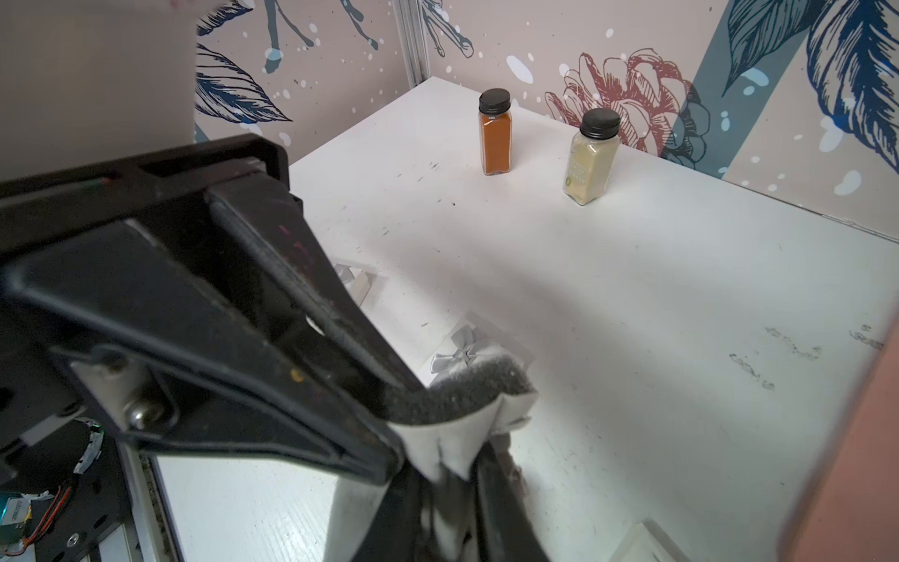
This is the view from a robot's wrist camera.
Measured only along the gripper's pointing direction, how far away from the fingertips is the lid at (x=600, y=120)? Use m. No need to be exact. 0.35
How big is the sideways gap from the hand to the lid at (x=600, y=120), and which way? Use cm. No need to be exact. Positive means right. 18
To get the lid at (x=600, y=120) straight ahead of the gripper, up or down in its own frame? up
